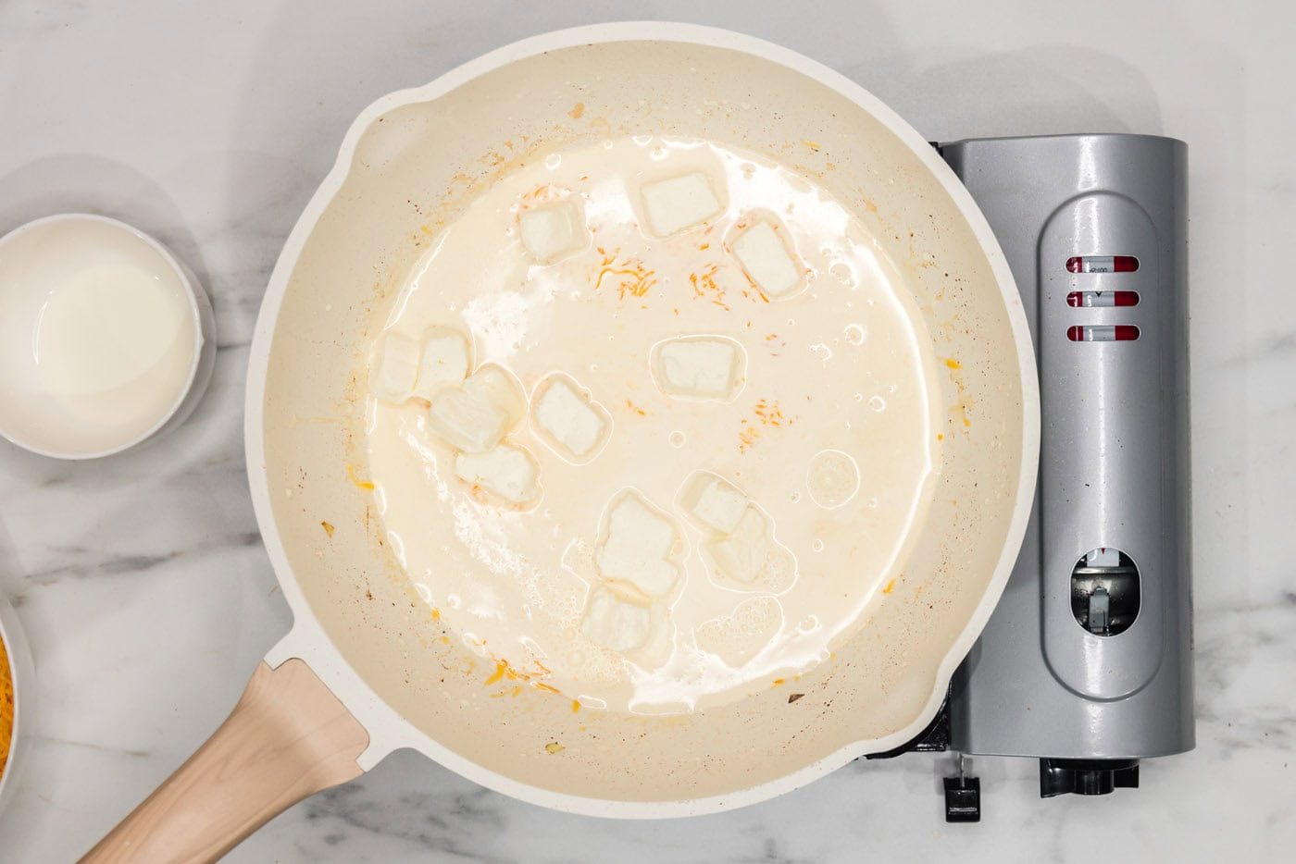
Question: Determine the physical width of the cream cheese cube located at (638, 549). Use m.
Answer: approx. 0.035 metres

